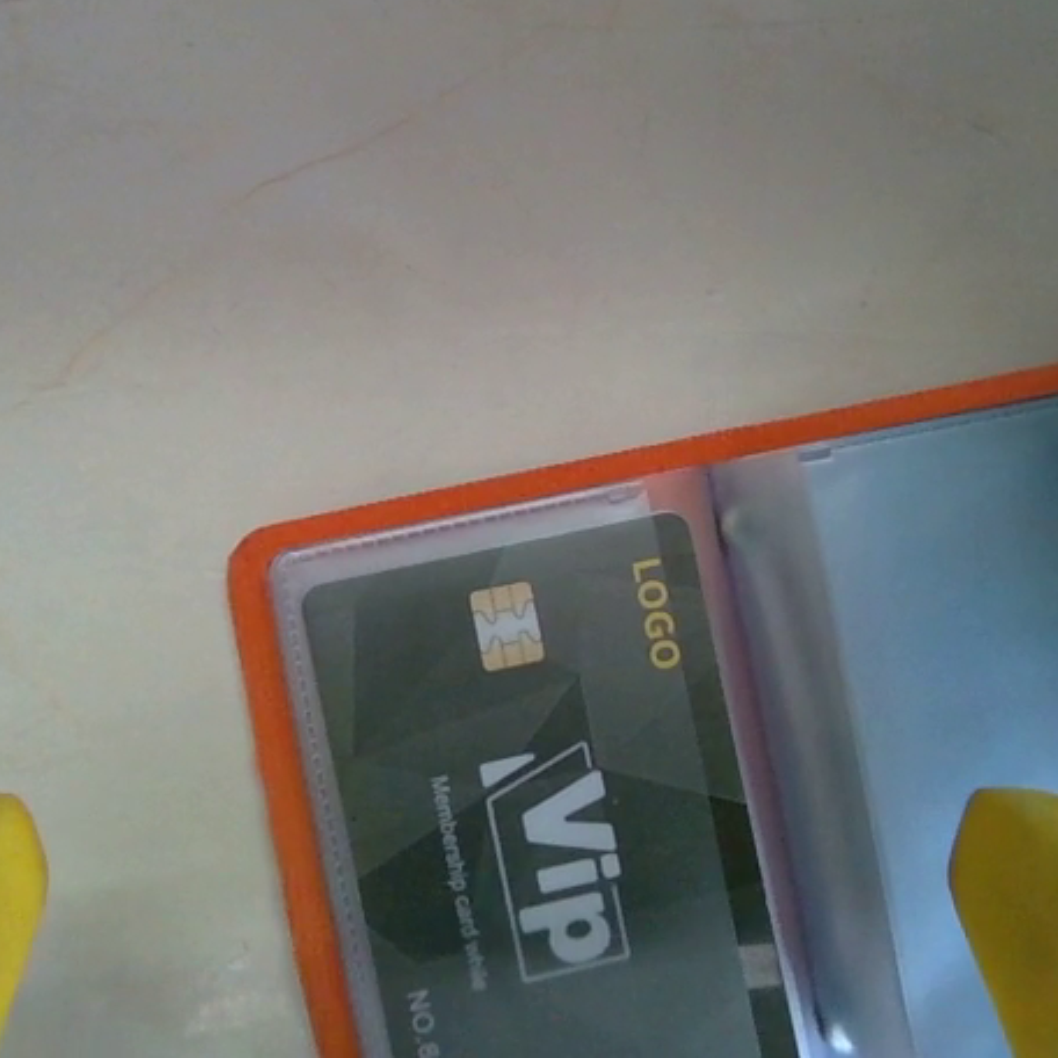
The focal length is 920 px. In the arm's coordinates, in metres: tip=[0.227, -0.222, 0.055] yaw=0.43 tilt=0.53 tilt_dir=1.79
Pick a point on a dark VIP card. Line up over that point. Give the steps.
Dark VIP card: pixel (562, 901)
Spot straight below the gripper: (466, 770)
Gap right in the image ~ 0.013 m
Gap up in the image ~ -0.018 m
Image right, in the arm's axes = (cos(yaw), sin(yaw)) = (cos(0.43), sin(0.43)) = (0.909, 0.417)
Image up, in the arm's axes = (-sin(yaw), cos(yaw)) = (-0.417, 0.909)
Move = gap right * image right + gap up * image up = 0.013 * (0.909, 0.417) + (-0.018) * (-0.417, 0.909) = (0.019, -0.011) m
New position = tip + move = (0.227, -0.222) + (0.019, -0.011) = (0.246, -0.233) m
Length of the move = sqrt(0.019**2 + (-0.011)**2) = 0.022 m
Lined up before the move (within 0.02 m)? 0.022 >= 0.02, so no
